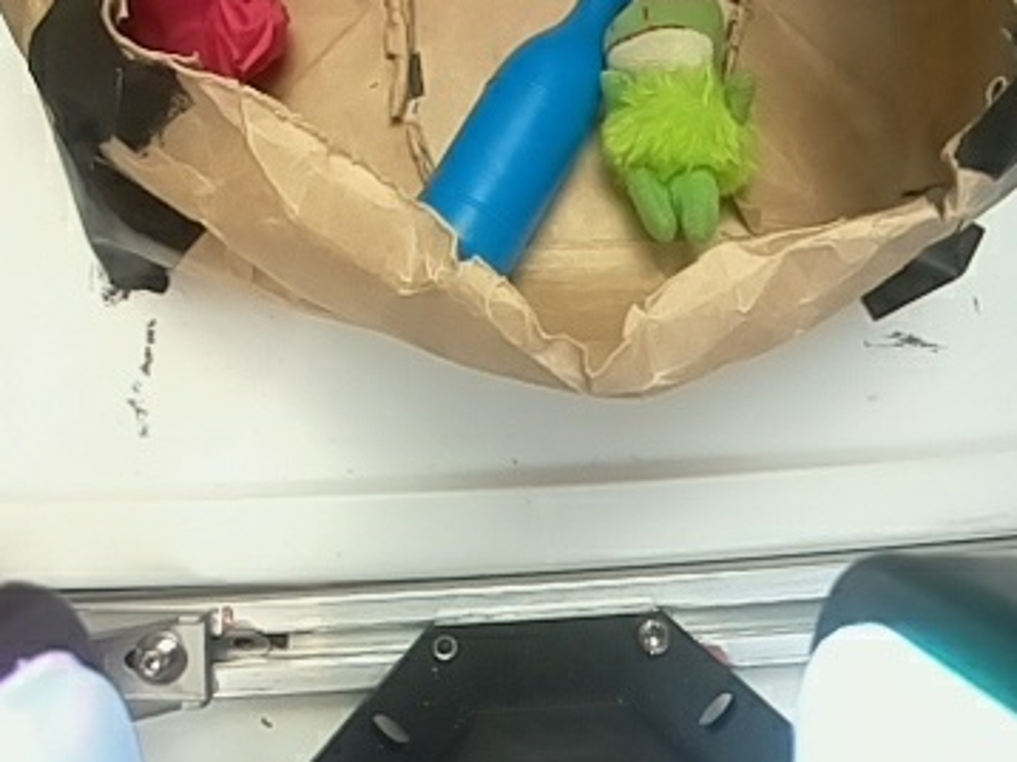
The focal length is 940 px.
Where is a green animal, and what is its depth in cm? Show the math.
Location: (677, 115)
Edge pixels: (606, 119), (748, 119)
Span in the image = 748 - 606 = 142 px
Real span ≈ 4.2 cm
Depth = focal length · real span / span in the image = 940 · 4.2 / 142 = 27.8 cm
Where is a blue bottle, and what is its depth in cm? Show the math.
Location: (507, 169)
Edge pixels: (493, 79), (585, 135)
Span in the image = √((585 - 493)² + (135 - 79)²) = 108 px
Real span ≈ 3.2 cm
Depth = focal length · real span / span in the image = 940 · 3.2 / 108 = 27.9 cm
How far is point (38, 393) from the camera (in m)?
0.29
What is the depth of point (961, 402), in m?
0.28
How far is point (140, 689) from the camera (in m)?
0.28
